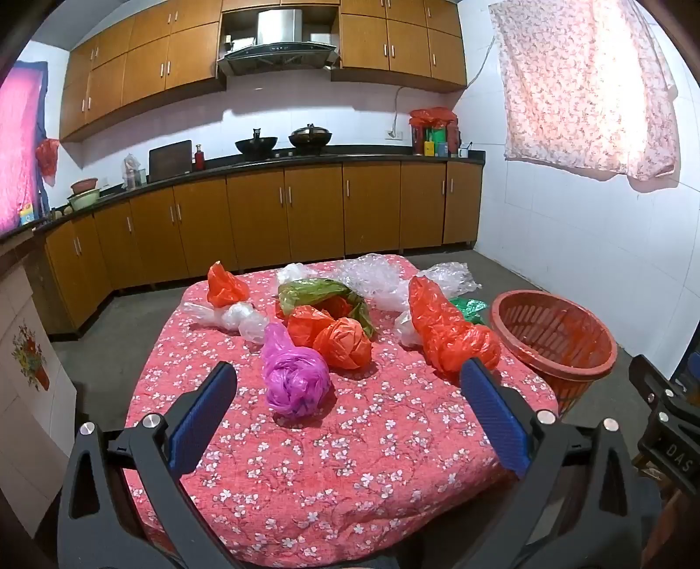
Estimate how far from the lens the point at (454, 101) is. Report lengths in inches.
Estimated at 76.5in.
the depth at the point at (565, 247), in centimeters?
The depth is 124.7cm.
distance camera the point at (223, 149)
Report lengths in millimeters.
Roughly 1832mm from the viewpoint.
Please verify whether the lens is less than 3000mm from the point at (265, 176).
yes
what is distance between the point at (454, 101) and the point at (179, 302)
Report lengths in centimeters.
280.8cm
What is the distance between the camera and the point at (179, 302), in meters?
Depth: 1.525m.
